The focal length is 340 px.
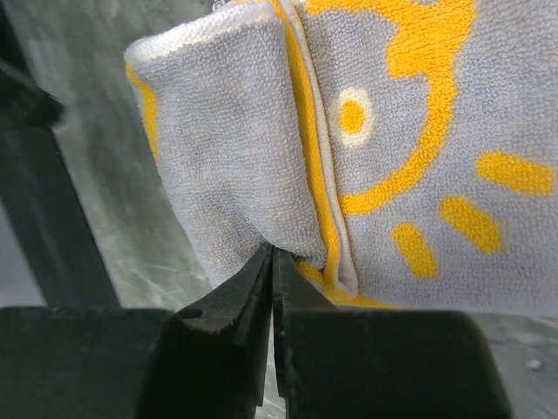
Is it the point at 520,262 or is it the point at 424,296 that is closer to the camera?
the point at 520,262

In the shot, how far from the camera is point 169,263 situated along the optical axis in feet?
0.693

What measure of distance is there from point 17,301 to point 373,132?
417 millimetres

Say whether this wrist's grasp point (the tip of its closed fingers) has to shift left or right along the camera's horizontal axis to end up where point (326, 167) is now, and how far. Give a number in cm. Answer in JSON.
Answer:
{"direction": "right", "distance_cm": 2.0}

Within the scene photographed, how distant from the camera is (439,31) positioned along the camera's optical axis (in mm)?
100

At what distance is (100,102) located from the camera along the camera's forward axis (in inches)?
7.90

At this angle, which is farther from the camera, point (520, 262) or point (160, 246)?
point (160, 246)

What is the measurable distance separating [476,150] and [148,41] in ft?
0.365

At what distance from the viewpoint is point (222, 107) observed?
11.8 cm

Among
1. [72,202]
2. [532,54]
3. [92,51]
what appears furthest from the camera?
[72,202]

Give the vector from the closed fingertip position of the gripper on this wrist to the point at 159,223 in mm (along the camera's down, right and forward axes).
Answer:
(-9, -70, 56)

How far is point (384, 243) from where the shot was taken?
12.6cm

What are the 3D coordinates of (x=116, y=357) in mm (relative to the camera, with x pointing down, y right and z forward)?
(14, -16, 31)

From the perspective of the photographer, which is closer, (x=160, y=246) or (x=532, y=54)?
(x=532, y=54)

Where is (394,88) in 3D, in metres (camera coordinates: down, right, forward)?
(-0.038, 0.035, 0.110)

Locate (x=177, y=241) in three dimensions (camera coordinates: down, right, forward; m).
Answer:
(0.020, -0.064, 0.201)

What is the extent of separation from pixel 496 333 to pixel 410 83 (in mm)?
94

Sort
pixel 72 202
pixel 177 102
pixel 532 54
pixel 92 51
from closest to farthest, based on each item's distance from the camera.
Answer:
pixel 532 54, pixel 177 102, pixel 92 51, pixel 72 202

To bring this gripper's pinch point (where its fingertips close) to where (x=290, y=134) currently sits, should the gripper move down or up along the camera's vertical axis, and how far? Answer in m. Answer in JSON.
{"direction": "up", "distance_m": 0.044}

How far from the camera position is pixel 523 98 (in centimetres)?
9.4

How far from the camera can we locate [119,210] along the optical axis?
223mm

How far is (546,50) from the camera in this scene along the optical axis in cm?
8.9

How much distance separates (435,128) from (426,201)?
0.078ft

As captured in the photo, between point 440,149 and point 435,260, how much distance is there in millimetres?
39

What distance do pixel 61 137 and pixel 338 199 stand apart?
207 millimetres

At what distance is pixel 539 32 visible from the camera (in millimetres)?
89

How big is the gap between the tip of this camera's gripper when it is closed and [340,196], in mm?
39
